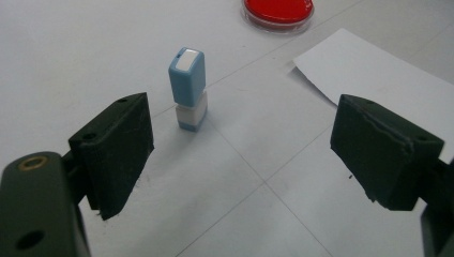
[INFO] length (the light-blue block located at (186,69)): 3.5 cm.
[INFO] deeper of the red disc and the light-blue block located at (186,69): The red disc.
